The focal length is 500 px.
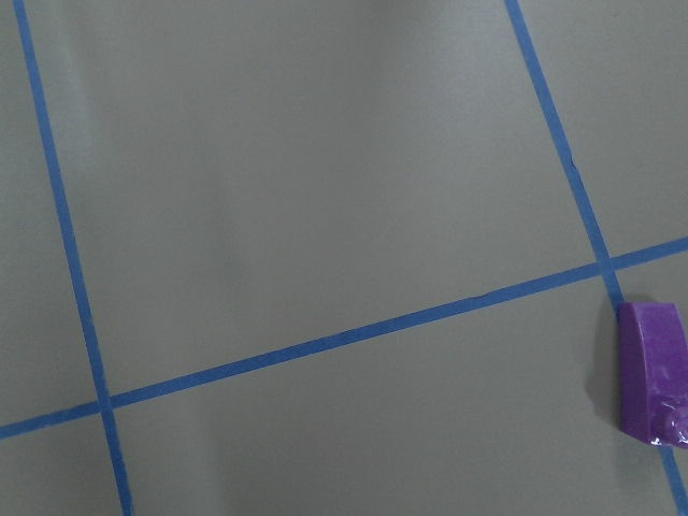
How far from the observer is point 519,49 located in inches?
15.61

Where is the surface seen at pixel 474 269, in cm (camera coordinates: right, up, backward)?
(10.0, -0.6, -38.3)

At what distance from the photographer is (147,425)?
1.283 ft

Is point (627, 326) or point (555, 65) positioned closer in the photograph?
point (627, 326)

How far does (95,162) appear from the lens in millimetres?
415

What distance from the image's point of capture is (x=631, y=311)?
35.3 centimetres

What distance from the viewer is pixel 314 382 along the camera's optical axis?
1.261ft

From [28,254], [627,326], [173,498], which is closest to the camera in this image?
[627,326]

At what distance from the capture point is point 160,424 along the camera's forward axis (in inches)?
15.37

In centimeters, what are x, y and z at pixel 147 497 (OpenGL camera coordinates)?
(-15.2, -18.3, -38.6)

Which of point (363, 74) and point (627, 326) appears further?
point (363, 74)

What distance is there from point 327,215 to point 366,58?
132mm

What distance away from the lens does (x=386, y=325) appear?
0.38 metres

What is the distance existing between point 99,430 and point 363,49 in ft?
1.21

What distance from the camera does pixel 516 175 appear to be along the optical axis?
0.39m

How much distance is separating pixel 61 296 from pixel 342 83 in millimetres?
286

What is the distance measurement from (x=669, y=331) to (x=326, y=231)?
0.25m

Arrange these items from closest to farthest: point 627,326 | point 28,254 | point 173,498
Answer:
point 627,326 < point 173,498 < point 28,254

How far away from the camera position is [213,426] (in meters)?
0.39

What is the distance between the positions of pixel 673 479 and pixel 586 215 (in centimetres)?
20.2

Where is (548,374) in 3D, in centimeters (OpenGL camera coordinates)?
(15.2, -8.5, -37.2)

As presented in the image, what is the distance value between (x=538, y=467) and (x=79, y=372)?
36.1 centimetres
